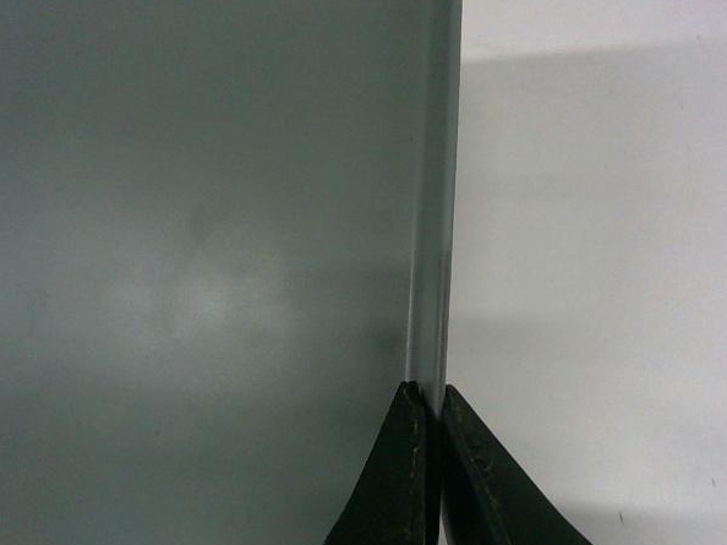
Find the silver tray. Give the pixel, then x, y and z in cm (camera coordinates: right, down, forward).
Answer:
(200, 230), at (-4.1, -1.0, 12.4)

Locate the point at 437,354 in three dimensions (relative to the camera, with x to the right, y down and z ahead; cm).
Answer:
(1.5, 1.6, 9.6)

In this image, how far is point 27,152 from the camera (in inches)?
5.47

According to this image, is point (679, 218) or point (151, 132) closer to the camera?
point (151, 132)

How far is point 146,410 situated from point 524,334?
158 mm

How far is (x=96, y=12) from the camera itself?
144 mm

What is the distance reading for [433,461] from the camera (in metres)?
0.09

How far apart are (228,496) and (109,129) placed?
10.0cm

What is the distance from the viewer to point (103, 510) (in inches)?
4.60

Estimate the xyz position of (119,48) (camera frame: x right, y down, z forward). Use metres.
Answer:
(-0.067, -0.062, 0.139)

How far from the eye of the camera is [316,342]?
0.11 metres

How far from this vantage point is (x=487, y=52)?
28.2 cm

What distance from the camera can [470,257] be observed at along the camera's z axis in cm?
23.7

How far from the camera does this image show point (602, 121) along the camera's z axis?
247 millimetres

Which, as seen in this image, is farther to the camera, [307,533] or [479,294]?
[479,294]

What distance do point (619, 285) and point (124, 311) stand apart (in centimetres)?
19.6

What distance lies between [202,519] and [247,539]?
12mm

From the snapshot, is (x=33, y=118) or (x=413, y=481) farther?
(x=33, y=118)
